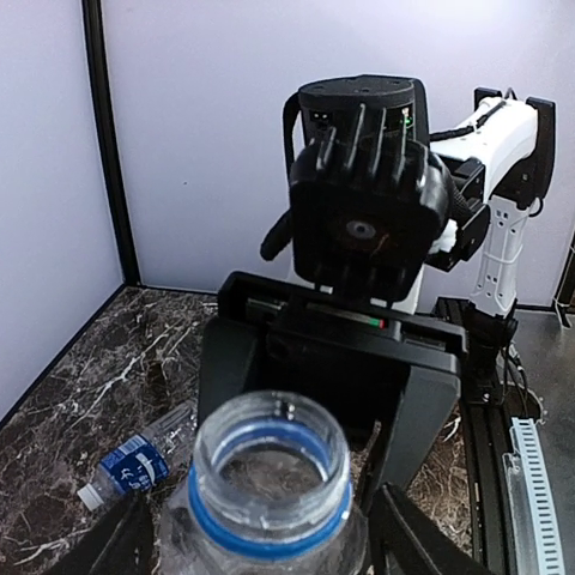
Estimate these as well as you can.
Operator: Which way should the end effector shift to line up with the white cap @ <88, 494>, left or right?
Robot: Left.
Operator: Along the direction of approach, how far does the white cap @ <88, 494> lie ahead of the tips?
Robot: 229 mm.
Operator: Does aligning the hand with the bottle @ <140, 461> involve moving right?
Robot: No.
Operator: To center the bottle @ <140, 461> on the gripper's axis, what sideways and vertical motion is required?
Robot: 142 mm left, then 295 mm down.
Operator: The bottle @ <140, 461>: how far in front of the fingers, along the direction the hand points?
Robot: 274 mm.
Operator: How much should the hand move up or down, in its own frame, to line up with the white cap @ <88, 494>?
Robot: 317 mm down.
